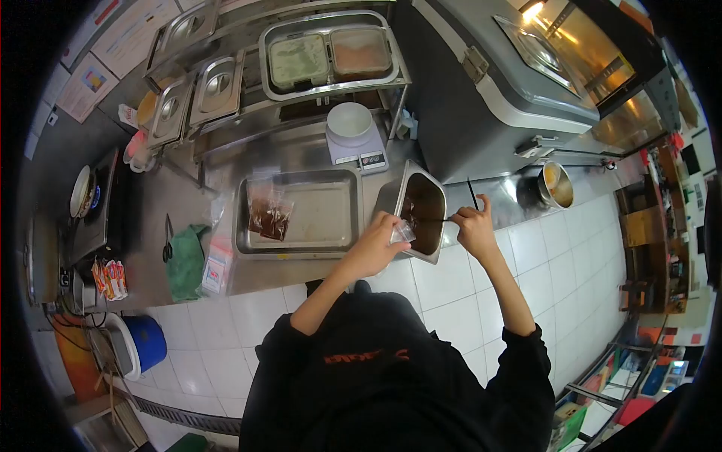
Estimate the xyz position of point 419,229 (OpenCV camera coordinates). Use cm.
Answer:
(11.6, -0.7, 53.4)

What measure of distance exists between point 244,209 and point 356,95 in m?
0.436

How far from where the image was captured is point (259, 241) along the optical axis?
1.720 ft

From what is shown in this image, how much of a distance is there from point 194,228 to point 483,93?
2.342 ft

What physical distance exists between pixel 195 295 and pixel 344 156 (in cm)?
54.4

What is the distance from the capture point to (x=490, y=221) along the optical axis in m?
0.383

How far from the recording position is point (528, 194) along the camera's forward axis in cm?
65.2

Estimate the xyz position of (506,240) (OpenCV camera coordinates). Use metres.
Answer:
(1.019, 0.060, 1.511)

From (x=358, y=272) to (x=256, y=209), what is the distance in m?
0.339

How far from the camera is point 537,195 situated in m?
0.654

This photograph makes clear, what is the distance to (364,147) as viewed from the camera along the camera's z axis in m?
0.561

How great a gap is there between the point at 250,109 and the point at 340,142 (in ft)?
0.835

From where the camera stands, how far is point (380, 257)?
32.9 centimetres

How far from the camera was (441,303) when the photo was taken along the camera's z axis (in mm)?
1363

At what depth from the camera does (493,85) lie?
0.783 feet

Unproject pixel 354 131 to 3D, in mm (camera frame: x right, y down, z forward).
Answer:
(-39, -253, 543)

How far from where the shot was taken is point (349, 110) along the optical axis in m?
0.516
